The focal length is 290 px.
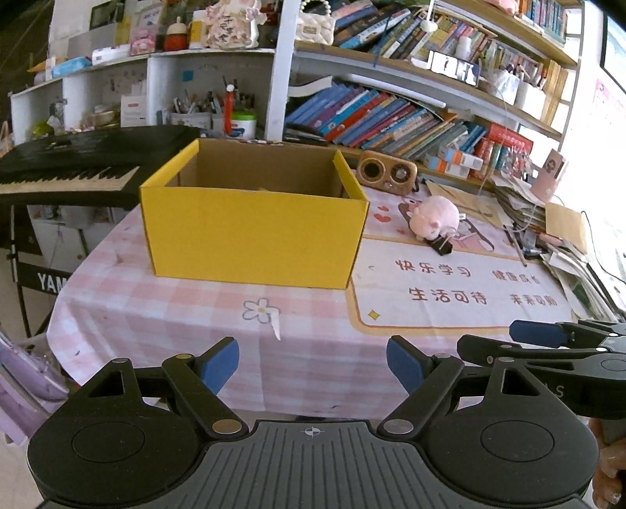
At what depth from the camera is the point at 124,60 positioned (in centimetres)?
57.4

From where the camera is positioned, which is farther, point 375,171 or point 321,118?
point 321,118

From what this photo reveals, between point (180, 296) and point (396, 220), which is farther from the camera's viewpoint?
point (396, 220)

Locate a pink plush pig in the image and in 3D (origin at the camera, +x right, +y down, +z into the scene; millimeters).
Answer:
[433,217], at (195, -87, 445)

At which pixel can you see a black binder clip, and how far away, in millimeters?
[442,248], 460 millimeters

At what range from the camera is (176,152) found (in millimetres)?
594

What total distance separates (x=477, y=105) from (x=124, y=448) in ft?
3.719

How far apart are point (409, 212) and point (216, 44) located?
2.054 feet

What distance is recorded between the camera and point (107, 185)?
0.481 metres

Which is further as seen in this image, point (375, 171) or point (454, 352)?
point (375, 171)

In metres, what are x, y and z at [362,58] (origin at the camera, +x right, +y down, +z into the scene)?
(0.123, -0.540, 0.591)

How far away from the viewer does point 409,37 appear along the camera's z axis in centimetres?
59.5

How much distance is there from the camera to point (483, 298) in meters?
0.382

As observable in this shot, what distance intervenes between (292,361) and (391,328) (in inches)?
4.53

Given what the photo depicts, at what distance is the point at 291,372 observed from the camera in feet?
1.041

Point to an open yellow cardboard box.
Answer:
(254, 231)

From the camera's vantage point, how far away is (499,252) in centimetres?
51.7

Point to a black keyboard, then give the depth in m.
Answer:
(78, 164), 0.543 m

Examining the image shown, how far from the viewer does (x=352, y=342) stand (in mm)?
291

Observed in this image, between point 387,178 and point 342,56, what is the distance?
0.357m

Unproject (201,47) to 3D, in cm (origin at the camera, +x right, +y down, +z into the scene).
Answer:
(-30.3, -60.1, 57.1)
